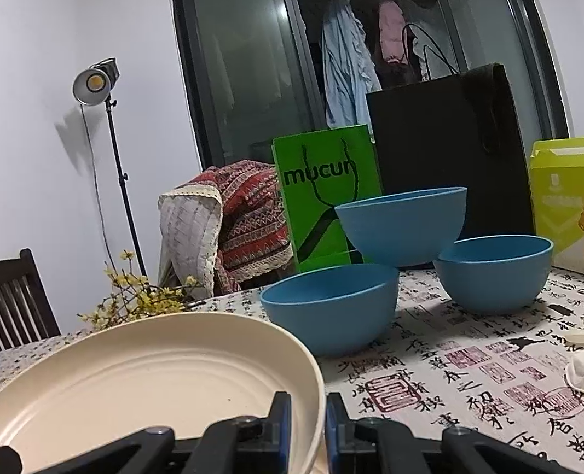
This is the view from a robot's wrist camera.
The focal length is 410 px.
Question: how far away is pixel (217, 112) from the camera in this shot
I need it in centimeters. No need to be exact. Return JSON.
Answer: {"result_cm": 220}

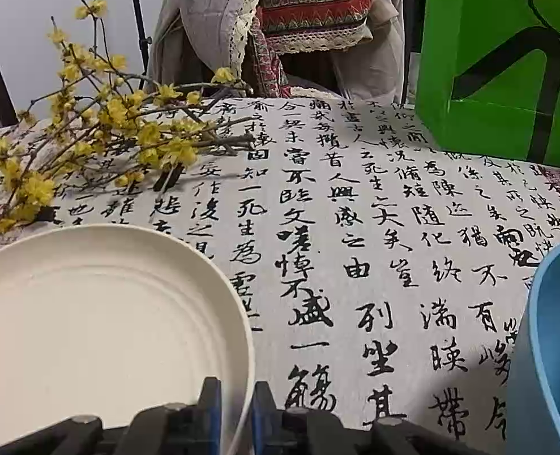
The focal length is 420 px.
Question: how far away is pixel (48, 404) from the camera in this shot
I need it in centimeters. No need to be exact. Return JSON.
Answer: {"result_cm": 15}

